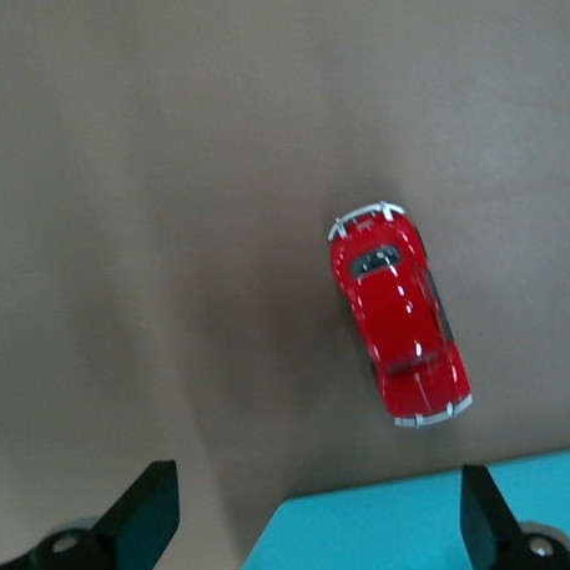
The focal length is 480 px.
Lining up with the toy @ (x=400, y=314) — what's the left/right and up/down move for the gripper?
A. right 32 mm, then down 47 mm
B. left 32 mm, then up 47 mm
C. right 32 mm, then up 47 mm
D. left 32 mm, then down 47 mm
C

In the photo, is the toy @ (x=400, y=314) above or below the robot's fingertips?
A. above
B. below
A

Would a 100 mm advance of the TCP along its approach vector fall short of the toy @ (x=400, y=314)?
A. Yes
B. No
B

